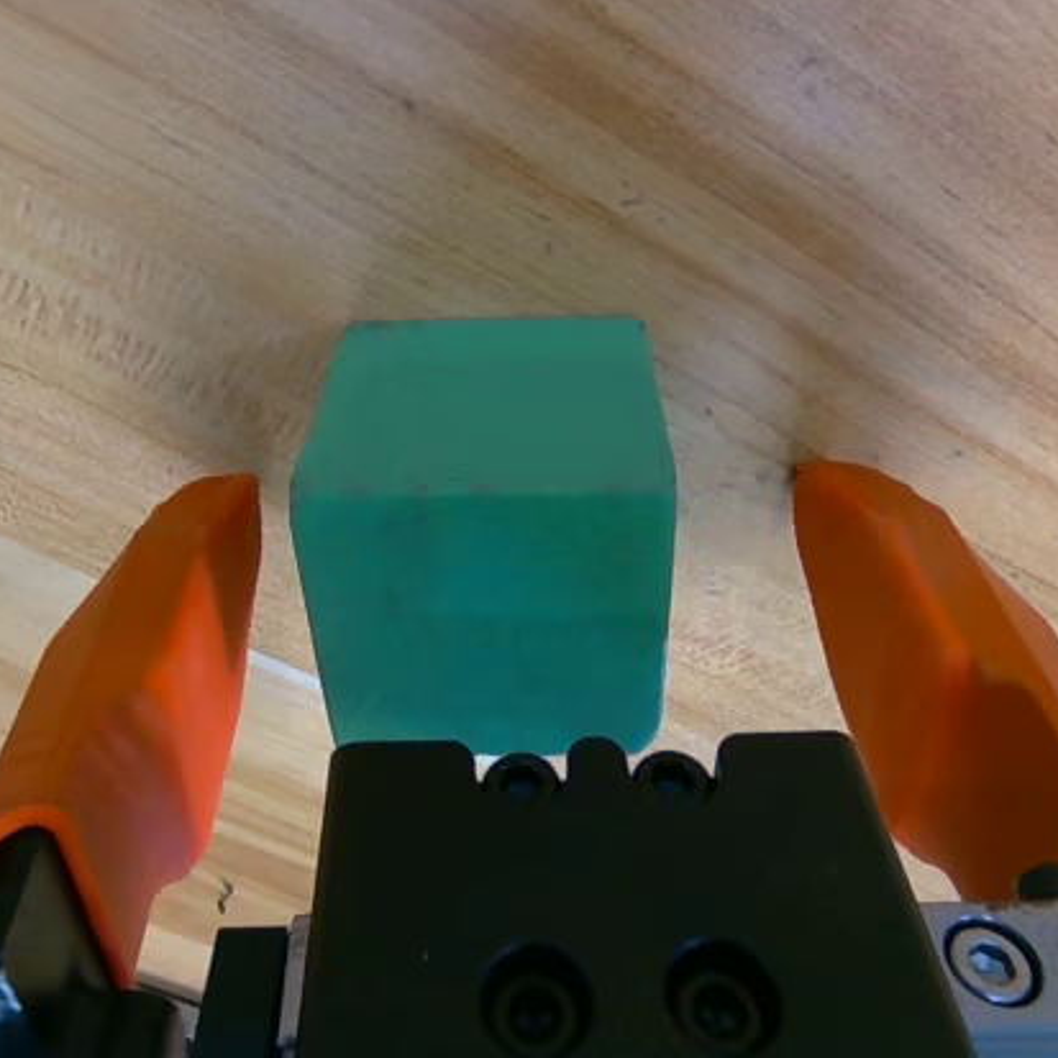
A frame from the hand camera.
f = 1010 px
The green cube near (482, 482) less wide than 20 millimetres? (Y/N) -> N
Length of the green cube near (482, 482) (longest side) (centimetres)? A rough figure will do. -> 5
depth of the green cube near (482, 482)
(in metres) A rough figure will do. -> 0.10
